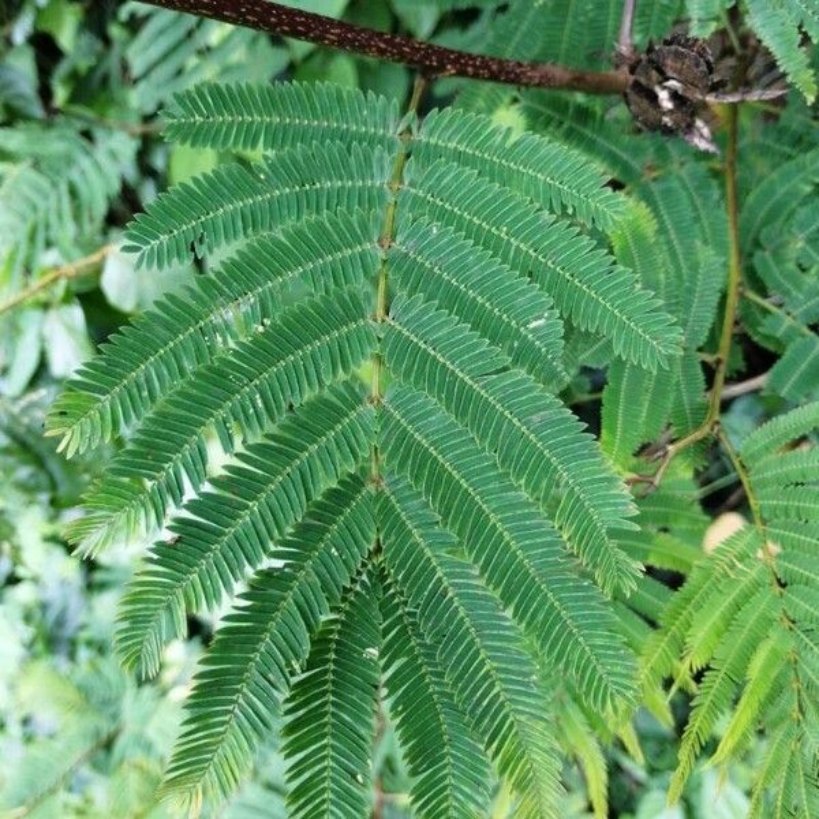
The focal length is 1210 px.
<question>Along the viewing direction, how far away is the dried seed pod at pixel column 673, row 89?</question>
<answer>Measured from the camera, the dried seed pod at pixel column 673, row 89 is 268 mm away.</answer>
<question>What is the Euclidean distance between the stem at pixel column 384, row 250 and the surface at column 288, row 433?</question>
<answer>The 3D distance between the stem at pixel column 384, row 250 and the surface at column 288, row 433 comes to 42 mm.</answer>
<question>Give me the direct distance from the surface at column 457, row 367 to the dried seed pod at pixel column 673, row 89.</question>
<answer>Taking depth into account, the surface at column 457, row 367 and the dried seed pod at pixel column 673, row 89 are 98 mm apart.</answer>
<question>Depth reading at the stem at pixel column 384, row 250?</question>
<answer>Relative to the camera, the stem at pixel column 384, row 250 sits at a depth of 226 mm.</answer>
